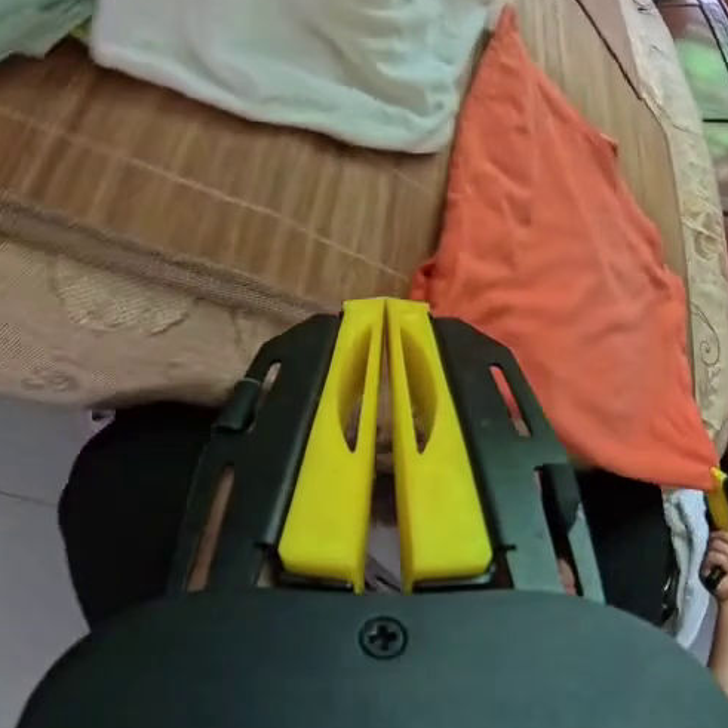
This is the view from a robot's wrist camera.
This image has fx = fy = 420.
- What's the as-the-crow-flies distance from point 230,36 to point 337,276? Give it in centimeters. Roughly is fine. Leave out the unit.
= 14
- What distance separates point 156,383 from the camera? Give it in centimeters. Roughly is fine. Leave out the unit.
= 19
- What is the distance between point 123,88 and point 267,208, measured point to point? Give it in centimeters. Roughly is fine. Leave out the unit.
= 9
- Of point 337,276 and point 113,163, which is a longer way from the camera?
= point 337,276
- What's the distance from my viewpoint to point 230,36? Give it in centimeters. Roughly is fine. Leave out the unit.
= 16
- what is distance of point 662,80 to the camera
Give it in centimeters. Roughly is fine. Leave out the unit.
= 84
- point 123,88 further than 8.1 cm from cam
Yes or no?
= Yes
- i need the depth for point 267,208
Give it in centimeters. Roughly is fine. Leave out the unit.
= 19
